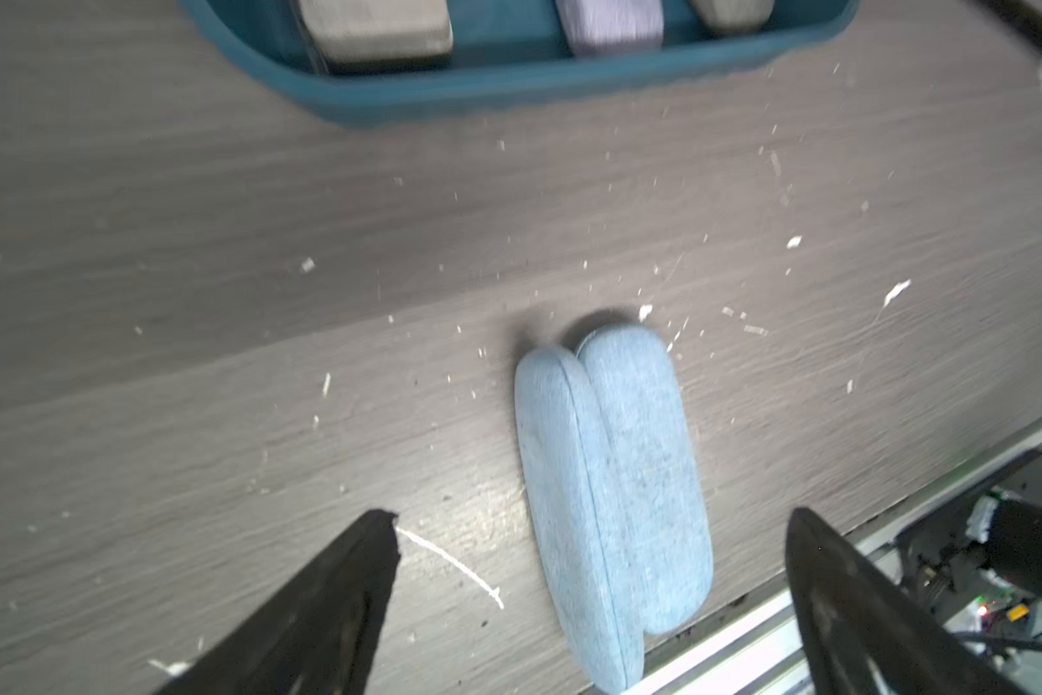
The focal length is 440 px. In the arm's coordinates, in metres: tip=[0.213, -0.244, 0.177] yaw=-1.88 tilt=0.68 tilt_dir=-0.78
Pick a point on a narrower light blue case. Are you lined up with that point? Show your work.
Narrower light blue case: at (568, 523)
Where the gripper would land if lowered vertically: (475, 425)
Error right in the picture ≈ 0.038 m
Error up in the picture ≈ -0.037 m
Picture right, in the arm's axes = (cos(yaw), sin(yaw)) = (cos(-1.88), sin(-1.88)) = (-0.304, -0.953)
Picture up, in the arm's axes = (-sin(yaw), cos(yaw)) = (0.953, -0.304)
Move = error right × picture right + error up × picture up = 0.038 × (-0.304, -0.953) + (-0.037) × (0.953, -0.304) = (-0.047, -0.025) m
Goal = tip + move = (0.213, -0.244) + (-0.047, -0.025) = (0.166, -0.269) m
Distance to move = √((-0.047)² + (-0.025)²) = 0.053 m
Lined up (within 0.02 m)? 0.053 ≥ 0.02, so no
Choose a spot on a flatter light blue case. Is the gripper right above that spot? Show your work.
Flatter light blue case: at (648, 477)
Where the gripper would land if lowered vertically: (475, 425)
Error right in the picture ≈ 0.090 m
Error up in the picture ≈ -0.025 m
Picture right, in the arm's axes = (cos(yaw), sin(yaw)) = (cos(-1.88), sin(-1.88)) = (-0.304, -0.953)
Picture up, in the arm's axes = (-sin(yaw), cos(yaw)) = (0.953, -0.304)
Move = error right × picture right + error up × picture up = 0.090 × (-0.304, -0.953) + (-0.025) × (0.953, -0.304) = (-0.051, -0.078) m
Goal = tip + move = (0.213, -0.244) + (-0.051, -0.078) = (0.162, -0.322) m
Distance to move = √((-0.051)² + (-0.078)²) = 0.093 m
Lined up (within 0.02 m)? 0.093 ≥ 0.02, so no
